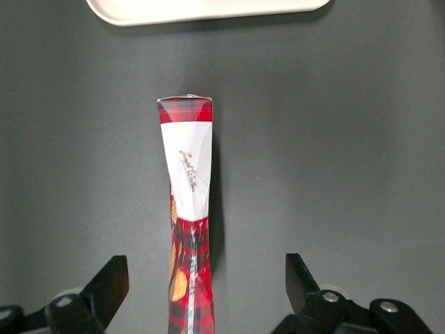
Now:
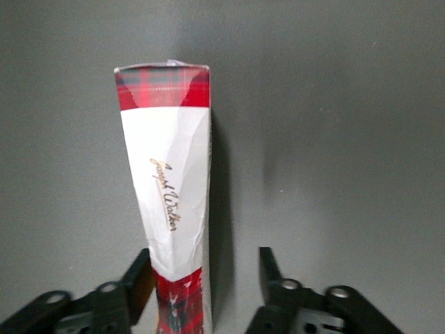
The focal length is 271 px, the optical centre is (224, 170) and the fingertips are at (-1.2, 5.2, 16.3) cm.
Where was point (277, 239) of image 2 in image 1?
[255, 213]
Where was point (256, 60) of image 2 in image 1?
[237, 85]
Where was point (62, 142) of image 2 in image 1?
[98, 144]
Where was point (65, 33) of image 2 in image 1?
[101, 66]
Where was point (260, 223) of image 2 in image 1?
[242, 201]
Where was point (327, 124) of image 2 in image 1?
[289, 130]
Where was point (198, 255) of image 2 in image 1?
[206, 208]
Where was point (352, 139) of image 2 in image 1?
[307, 140]
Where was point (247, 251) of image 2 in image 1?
[233, 223]
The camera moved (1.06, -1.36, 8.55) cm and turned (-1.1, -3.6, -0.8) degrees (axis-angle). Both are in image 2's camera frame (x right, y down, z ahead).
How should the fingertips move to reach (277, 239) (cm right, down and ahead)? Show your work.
Match in image 1: (255, 213)
Lens distortion: small
With the camera's turn undone = (255, 213) rotated by (1.1, 3.6, 0.8) degrees = (272, 209)
Parallax in y = 209 - 239 = -30 px
Pixels from centre = 209 - 170 = 39 px
Depth = (focal length * move down - pixels from centre * move ahead) / parallax = (271 * (-1.36) - 39 * 8.55) / (-30) = (-368.56 - 333.45) / (-30) = -702.01 / (-30) = 23.4 cm
Right of the camera = (x - centre x) * depth / focal length = (277 - 224) * 23.4 / 271 = 4.6 cm
Down from the camera = (y - centre y) * depth / focal length = (239 - 170) * 23.4 / 271 = 6.0 cm
From the fingertips = (right, down, depth) - fingertips = (4.6, 6.0, 23.4) - (-1.2, 5.2, 16.3) = (5.8, 0.8, 7.1) cm
Between the fingers? no
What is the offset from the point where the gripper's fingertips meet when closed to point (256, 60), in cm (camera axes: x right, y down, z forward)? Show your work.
Match in image 1: (237, 85)
Lens distortion: small
With the camera's turn undone = (237, 85) rotated by (1.1, 3.6, 0.8) degrees = (256, 79)
Parallax in y = 79 - 60 = 19 px
Pixels from centre = 79 - 170 = -91 px
Depth = (focal length * move down - pixels from centre * move ahead) / parallax = (271 * (-1.36) - (-91) * 8.55) / 19 = (-368.56 - (-778.05)) / 19 = 409.49 / 19 = 21.6 cm
Right of the camera = (x - centre x) * depth / focal length = (256 - 224) * 21.6 / 271 = 2.6 cm
Down from the camera = (y - centre y) * depth / focal length = (60 - 170) * 21.6 / 271 = -8.8 cm
From the fingertips = (right, down, depth) - fingertips = (2.6, -8.8, 21.6) - (-1.2, 5.2, 16.3) = (3.8, -14.0, 5.3) cm
Between the fingers? no
